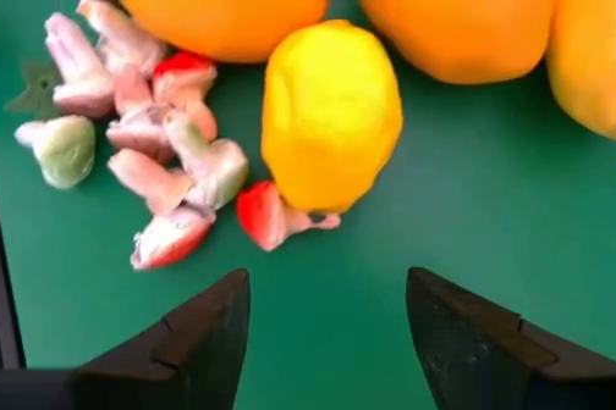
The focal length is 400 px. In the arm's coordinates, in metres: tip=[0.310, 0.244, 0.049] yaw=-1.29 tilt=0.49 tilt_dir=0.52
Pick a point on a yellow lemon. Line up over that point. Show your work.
Yellow lemon: at (333, 101)
Where the gripper would land: (336, 280)
Gap right in the picture ~ 0.000 m
Gap up in the picture ~ 0.058 m
Picture right, in the arm's axes = (cos(yaw), sin(yaw)) = (cos(-1.29), sin(-1.29)) = (0.277, -0.961)
Picture up, in the arm's axes = (-sin(yaw), cos(yaw)) = (0.961, 0.277)
Move = gap right * picture right + gap up * picture up = 0.000 * (0.277, -0.961) + 0.058 * (0.961, 0.277) = (0.056, 0.016) m
Target = tip + move = (0.310, 0.244) + (0.056, 0.016) = (0.366, 0.260) m
Length of the move = sqrt(0.056**2 + 0.016**2) = 0.058 m
Lined up before moving (within 0.02 m)? 0.058 >= 0.02, so no
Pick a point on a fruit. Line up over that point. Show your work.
Fruit: at (473, 42)
Where the gripper would land: (336, 280)
Gap right in the picture ~ 0.050 m
Gap up in the picture ~ 0.083 m
Picture right, in the arm's axes = (cos(yaw), sin(yaw)) = (cos(-1.29), sin(-1.29)) = (0.277, -0.961)
Picture up, in the arm's axes = (-sin(yaw), cos(yaw)) = (0.961, 0.277)
Move = gap right * picture right + gap up * picture up = 0.050 * (0.277, -0.961) + 0.083 * (0.961, 0.277) = (0.094, -0.025) m
Target = tip + move = (0.310, 0.244) + (0.094, -0.025) = (0.404, 0.219) m
Length of the move = sqrt(0.094**2 + (-0.025)**2) = 0.097 m
Lined up before moving (within 0.02 m)? 0.097 >= 0.02, so no
